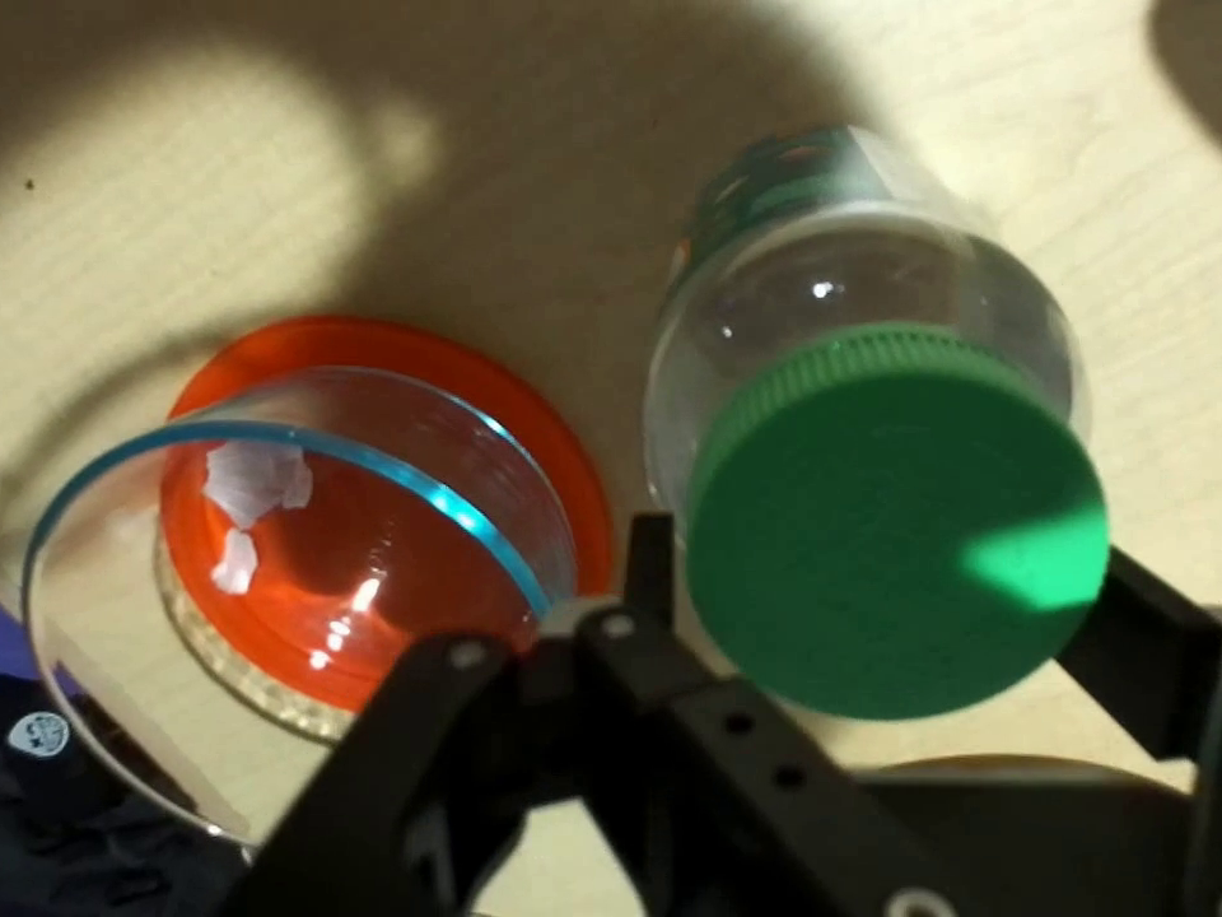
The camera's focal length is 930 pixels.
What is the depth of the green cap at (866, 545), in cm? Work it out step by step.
Real span ≈ 5.8 cm
Endpoints: (725, 651), (1048, 409)
Apparent span = sqrt((1048 - 725)^2 + (651 - 409)^2) = 404 px
Depth = focal length * real span / apparent span = 930 * 5.8 / 404 = 13.4 cm
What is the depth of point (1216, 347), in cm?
28.0
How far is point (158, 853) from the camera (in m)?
0.65
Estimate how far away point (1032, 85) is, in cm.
25.0
